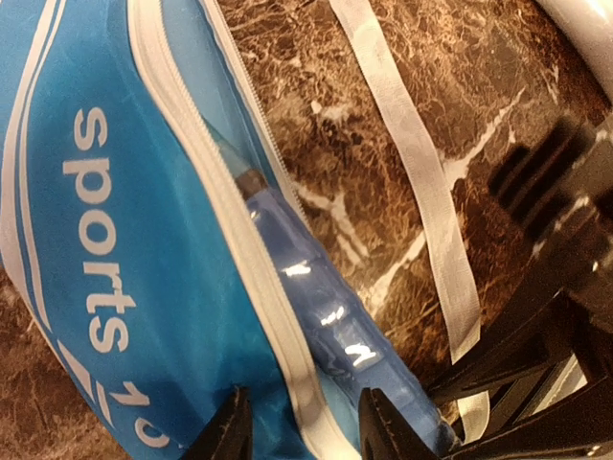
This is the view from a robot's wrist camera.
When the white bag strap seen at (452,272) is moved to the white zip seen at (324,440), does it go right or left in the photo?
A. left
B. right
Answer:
A
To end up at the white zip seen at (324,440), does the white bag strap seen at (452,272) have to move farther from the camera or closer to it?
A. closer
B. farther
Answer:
A
